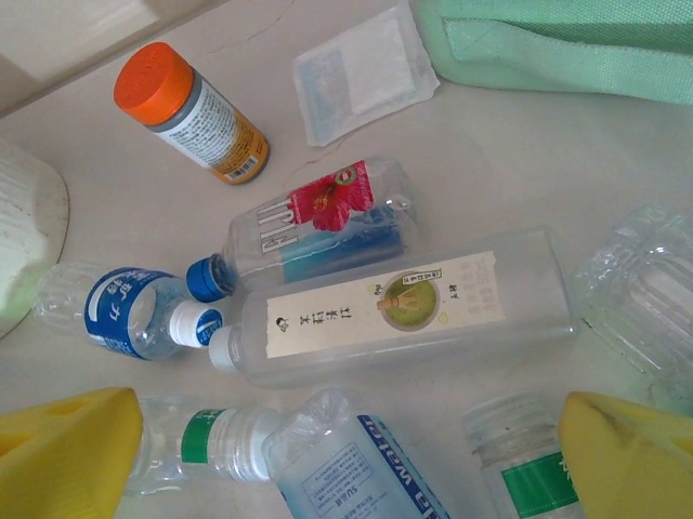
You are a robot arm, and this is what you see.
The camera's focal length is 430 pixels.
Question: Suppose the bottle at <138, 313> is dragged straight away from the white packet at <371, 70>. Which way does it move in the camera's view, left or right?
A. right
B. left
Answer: B.

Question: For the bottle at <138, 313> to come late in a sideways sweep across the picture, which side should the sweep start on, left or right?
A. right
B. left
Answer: A.

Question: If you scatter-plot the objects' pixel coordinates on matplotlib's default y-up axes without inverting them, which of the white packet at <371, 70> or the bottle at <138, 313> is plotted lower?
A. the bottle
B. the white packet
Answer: B.

